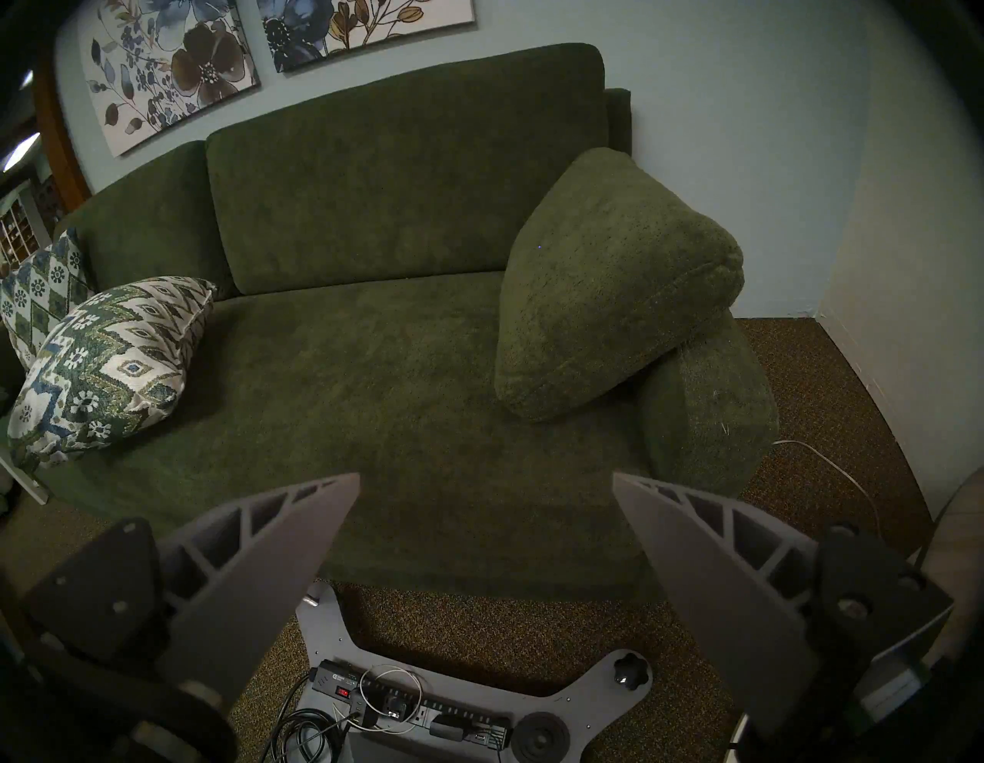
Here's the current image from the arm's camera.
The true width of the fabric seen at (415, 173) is 44 cm.
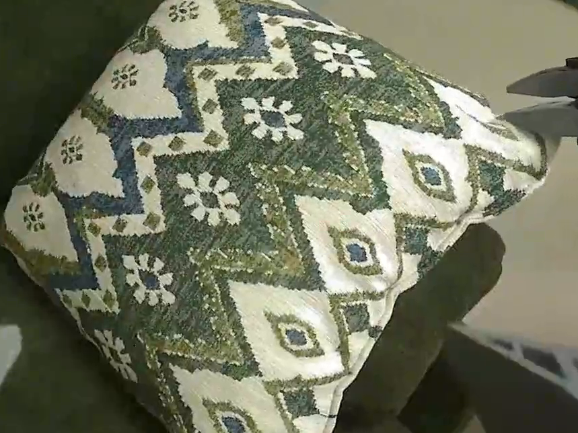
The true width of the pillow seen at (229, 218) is 34 cm.
